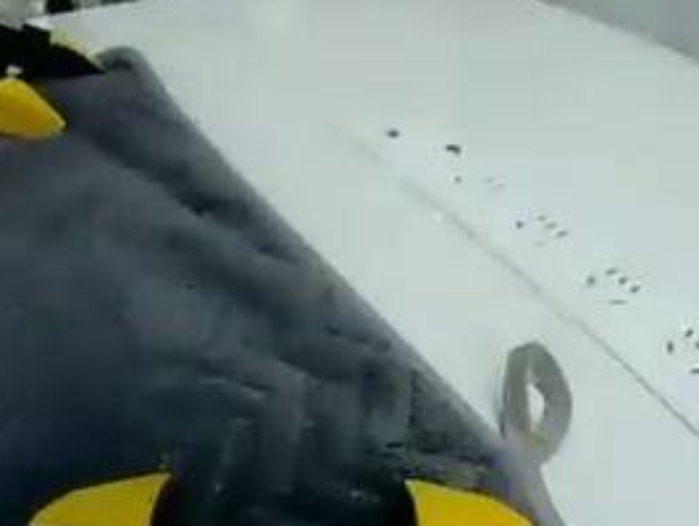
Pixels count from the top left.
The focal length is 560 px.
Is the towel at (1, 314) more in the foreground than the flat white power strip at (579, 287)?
yes
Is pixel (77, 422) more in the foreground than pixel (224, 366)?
yes
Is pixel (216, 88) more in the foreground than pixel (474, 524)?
no
